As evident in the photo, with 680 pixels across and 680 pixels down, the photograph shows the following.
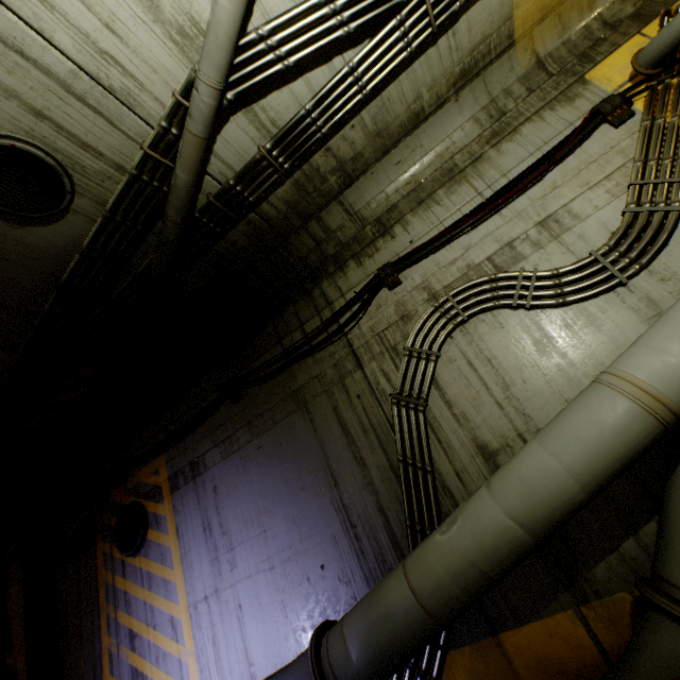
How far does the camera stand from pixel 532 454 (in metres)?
2.37

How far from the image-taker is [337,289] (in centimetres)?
503

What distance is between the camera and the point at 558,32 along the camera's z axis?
4176 millimetres

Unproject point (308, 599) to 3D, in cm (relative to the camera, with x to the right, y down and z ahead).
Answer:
(-37, 308, 403)

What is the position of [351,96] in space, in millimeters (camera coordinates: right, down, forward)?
(124, -2705, 3771)

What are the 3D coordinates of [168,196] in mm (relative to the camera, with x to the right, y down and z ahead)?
(-1923, -1614, 3811)

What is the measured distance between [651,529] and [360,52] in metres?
5.14

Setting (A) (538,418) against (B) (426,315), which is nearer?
(A) (538,418)

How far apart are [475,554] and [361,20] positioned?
4.64 meters

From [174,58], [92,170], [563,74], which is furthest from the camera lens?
[563,74]

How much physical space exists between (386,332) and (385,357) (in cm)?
34

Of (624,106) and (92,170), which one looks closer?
(92,170)

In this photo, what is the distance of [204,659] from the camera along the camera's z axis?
177 inches

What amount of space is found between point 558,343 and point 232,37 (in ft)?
13.5

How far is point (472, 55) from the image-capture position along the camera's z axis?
4062 millimetres

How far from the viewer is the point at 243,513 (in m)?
4.79

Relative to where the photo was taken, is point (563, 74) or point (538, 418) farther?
point (563, 74)

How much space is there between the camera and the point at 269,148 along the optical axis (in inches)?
152

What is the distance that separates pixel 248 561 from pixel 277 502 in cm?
88

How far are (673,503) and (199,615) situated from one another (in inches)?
219

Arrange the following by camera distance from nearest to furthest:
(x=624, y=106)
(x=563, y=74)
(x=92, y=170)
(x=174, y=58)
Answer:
1. (x=174, y=58)
2. (x=92, y=170)
3. (x=624, y=106)
4. (x=563, y=74)

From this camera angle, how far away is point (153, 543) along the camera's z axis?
549 cm

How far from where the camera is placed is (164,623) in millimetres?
4969
